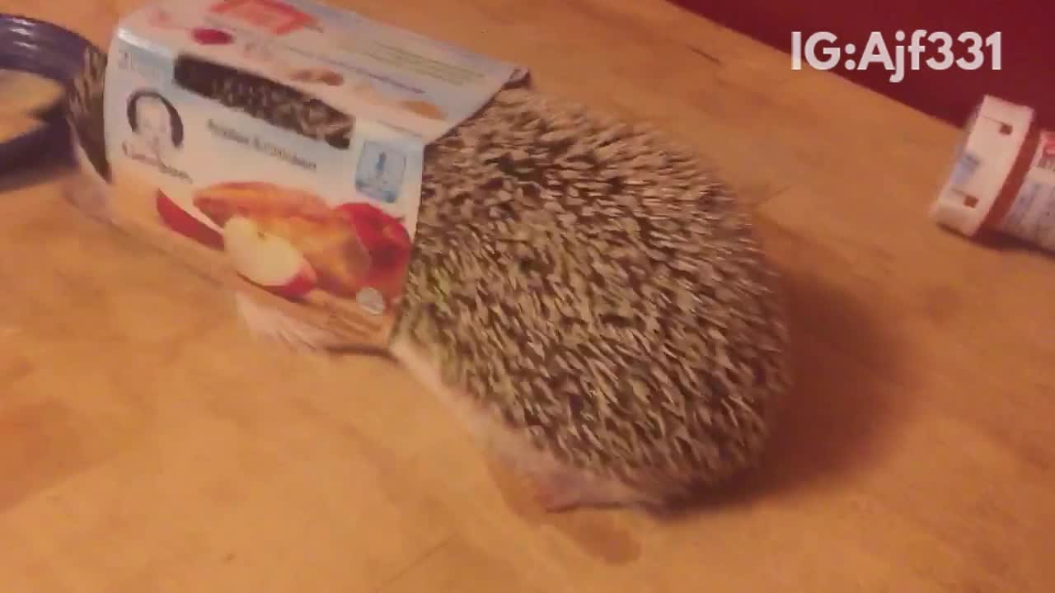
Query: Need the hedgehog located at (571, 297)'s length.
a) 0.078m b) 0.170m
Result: b
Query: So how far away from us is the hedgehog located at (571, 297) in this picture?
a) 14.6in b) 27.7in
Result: a
